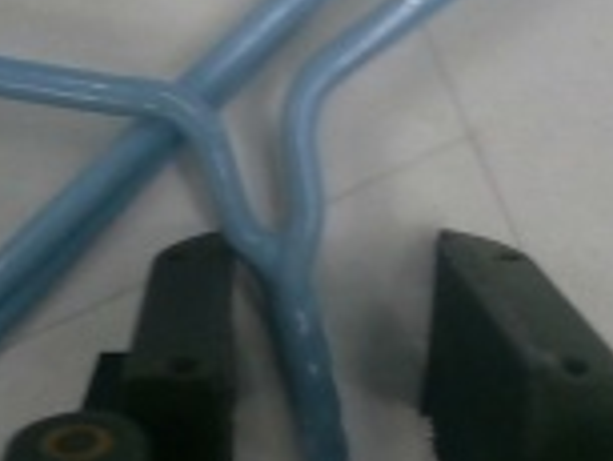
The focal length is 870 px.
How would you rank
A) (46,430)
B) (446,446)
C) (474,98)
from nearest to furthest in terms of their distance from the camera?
(46,430) → (446,446) → (474,98)

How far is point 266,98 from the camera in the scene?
0.355ft

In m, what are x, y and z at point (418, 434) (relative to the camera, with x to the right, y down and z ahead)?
(0.014, 0.026, 0.112)

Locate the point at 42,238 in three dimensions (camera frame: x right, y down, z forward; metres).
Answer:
(-0.032, 0.001, 0.105)

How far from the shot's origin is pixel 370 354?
0.363 ft

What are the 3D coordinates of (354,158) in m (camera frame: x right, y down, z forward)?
(0.006, -0.009, 0.109)

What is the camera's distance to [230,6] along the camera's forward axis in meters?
0.107

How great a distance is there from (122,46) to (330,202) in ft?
0.105

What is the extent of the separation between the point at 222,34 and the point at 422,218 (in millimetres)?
34

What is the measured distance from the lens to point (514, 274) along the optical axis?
0.280 feet

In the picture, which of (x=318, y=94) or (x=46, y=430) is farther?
(x=318, y=94)

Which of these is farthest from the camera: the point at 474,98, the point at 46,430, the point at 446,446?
the point at 474,98

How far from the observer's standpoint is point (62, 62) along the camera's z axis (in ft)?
0.350

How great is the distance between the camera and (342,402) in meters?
0.111

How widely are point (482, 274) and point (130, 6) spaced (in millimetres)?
54

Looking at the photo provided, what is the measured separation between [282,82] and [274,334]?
31mm

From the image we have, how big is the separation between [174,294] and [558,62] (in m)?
0.058

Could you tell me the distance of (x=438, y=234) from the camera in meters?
0.109

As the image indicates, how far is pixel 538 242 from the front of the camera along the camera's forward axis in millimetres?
111

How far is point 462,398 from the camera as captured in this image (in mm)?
84

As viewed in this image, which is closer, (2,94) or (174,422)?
(174,422)

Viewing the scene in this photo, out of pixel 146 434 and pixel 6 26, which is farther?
pixel 6 26
